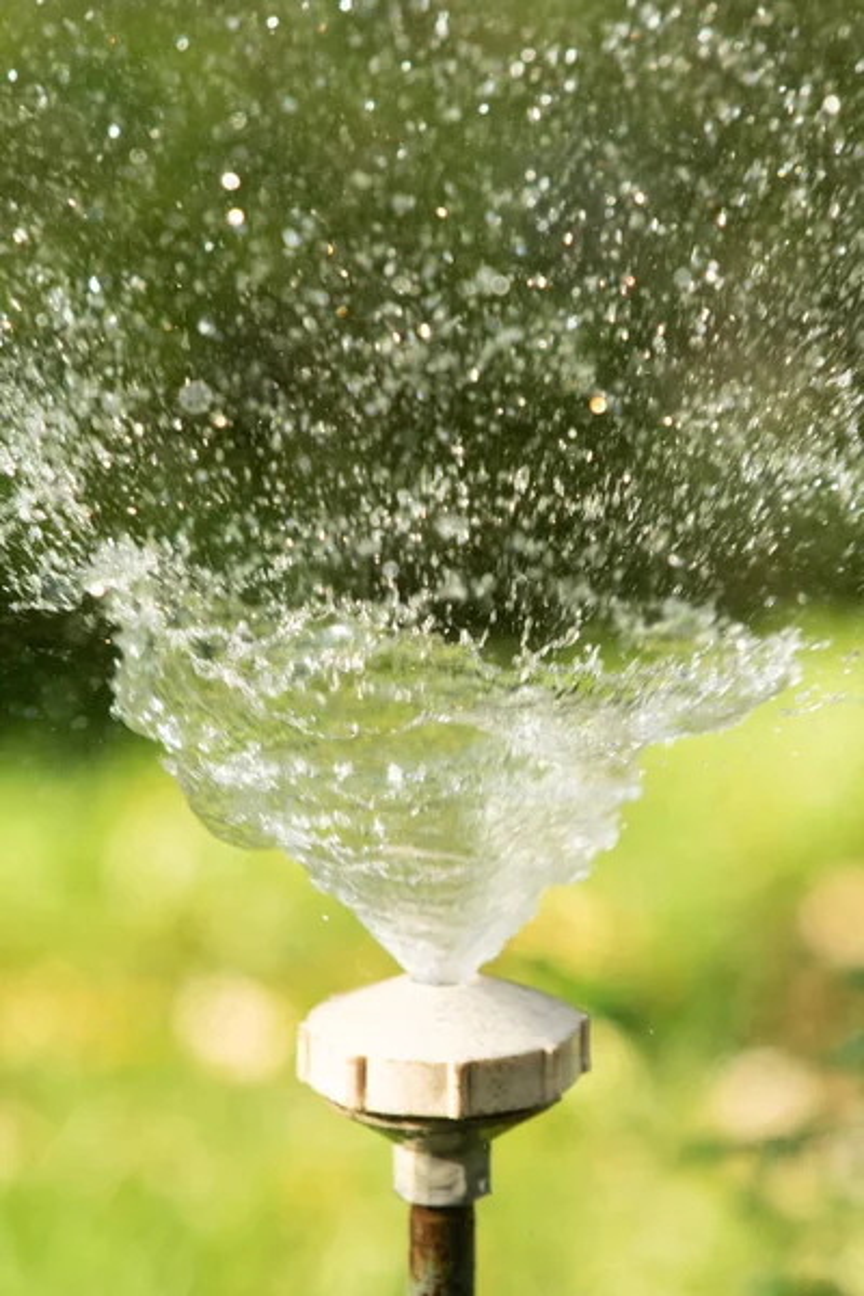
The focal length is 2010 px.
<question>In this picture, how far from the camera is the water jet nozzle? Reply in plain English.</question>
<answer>In this image, the depth of the water jet nozzle is roughly 36.4 cm.</answer>
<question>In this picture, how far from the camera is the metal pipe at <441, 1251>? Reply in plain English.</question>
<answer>In this image, the depth of the metal pipe at <441, 1251> is roughly 38.5 cm.</answer>
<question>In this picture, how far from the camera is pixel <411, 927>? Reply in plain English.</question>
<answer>In this image, the depth of pixel <411, 927> is roughly 41.1 cm.</answer>
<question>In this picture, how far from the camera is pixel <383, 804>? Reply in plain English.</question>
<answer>In this image, the depth of pixel <383, 804> is roughly 43.3 cm.</answer>
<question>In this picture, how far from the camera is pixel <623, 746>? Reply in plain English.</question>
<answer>In this image, the depth of pixel <623, 746> is roughly 45.2 cm.</answer>
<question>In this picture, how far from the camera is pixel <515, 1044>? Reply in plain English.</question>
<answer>In this image, the depth of pixel <515, 1044> is roughly 37.1 cm.</answer>
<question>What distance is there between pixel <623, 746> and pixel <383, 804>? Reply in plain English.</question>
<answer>The distance of pixel <623, 746> from pixel <383, 804> is about 5.8 cm.</answer>
